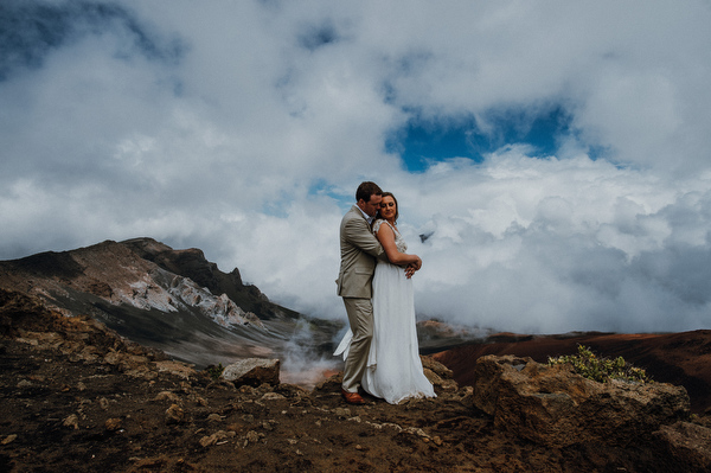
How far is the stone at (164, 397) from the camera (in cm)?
501.4
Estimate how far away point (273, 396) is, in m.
5.684
